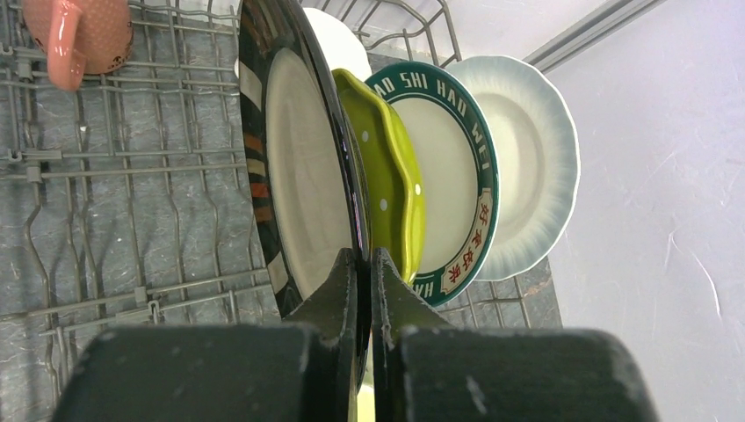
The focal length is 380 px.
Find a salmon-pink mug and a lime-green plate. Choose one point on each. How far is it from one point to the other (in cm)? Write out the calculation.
Salmon-pink mug: at (78, 28), depth ~ 25.9 cm
Lime-green plate: at (386, 149), depth ~ 21.6 cm
Difference in the image plane ~ 22.9 cm
Depth difference = 25.9 - 21.6 = 4.3 cm
Straight-line distance = sqrt(difference in the image plane**2 + depth difference**2) = sqrt(22.9**2 + 4.3**2) = 23.3 cm
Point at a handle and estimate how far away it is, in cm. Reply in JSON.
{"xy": [66, 61], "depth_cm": 25.9}
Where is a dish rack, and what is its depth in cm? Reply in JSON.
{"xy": [130, 250], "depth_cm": 30.6}
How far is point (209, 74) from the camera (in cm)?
37.0
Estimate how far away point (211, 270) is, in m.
0.331
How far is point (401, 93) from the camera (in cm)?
31.5
